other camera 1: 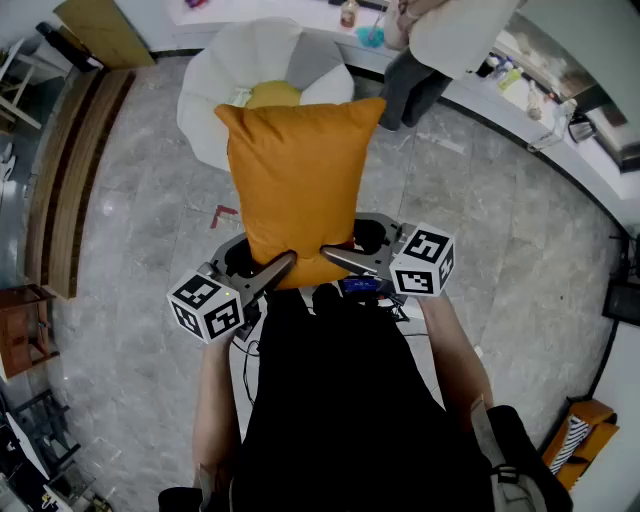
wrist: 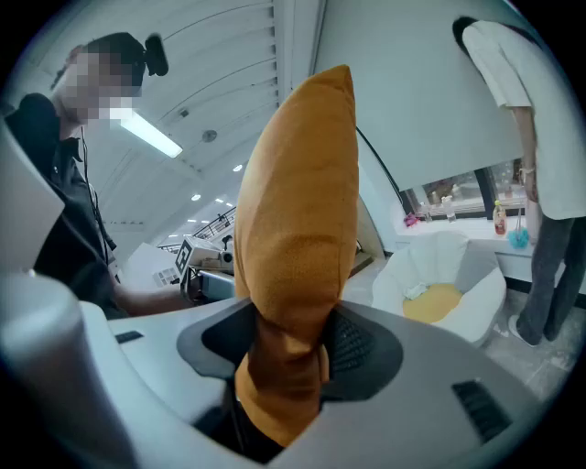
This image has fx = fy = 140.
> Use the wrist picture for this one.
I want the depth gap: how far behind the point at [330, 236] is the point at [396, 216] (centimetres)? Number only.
130.7
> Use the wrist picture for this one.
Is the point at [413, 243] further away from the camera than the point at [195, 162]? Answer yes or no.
no
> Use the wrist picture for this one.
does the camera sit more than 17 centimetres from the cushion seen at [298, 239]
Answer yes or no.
no
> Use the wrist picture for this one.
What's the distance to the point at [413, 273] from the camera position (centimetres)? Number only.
83.0
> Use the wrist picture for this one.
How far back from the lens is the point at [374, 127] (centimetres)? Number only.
112.6
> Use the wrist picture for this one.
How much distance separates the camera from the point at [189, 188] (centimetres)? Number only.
245.2
